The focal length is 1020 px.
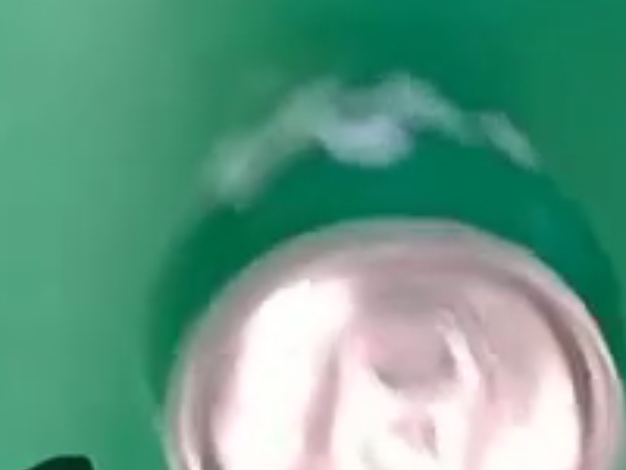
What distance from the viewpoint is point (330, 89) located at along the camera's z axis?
0.232 metres

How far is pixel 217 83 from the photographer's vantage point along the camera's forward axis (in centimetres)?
22.9

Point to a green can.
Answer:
[399, 418]

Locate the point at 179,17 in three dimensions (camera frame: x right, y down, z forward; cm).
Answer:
(-2.8, -4.6, 22.3)

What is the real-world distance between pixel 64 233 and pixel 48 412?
0.160 ft

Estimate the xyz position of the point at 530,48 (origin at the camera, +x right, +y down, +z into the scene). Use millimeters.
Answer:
(50, -42, 232)

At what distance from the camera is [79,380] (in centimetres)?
25.6

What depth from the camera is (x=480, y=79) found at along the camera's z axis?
233mm

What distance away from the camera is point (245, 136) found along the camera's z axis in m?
0.235

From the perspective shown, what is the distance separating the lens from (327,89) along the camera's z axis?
232 millimetres

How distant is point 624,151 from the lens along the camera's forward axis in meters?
0.240

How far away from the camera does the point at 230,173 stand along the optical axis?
23.7cm
